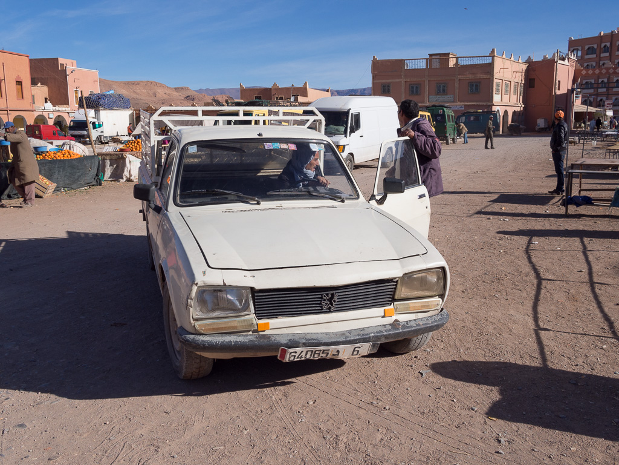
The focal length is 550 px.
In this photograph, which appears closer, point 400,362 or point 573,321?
point 400,362

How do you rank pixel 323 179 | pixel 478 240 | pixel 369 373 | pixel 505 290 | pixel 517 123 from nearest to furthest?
pixel 369 373, pixel 323 179, pixel 505 290, pixel 478 240, pixel 517 123

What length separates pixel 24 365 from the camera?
13.1 feet

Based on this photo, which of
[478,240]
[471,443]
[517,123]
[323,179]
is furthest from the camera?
[517,123]

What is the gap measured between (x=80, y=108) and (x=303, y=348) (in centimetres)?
4831

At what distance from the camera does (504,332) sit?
15.0 ft

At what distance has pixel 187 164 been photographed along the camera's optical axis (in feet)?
14.7

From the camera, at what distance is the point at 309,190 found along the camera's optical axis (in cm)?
460

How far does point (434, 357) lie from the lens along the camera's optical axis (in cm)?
413

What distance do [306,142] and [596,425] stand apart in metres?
3.07

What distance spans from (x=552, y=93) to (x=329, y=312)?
6613cm

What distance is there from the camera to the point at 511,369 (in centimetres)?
391

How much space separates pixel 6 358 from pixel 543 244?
6.46 meters

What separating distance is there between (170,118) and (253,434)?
4072 mm

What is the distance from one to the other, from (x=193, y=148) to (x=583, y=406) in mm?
3406

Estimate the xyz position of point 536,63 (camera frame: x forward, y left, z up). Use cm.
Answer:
(6344, -2628, 1949)

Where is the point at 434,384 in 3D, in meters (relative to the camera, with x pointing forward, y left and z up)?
(3.72, -0.85, -1.03)

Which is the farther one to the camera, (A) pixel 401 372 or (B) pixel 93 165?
(B) pixel 93 165

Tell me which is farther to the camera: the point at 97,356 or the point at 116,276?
the point at 116,276

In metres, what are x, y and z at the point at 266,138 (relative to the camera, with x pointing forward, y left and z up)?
(4.79, 0.38, 0.82)

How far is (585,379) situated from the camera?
374cm

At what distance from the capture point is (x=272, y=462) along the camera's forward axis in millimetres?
2854

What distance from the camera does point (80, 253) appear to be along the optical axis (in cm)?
739
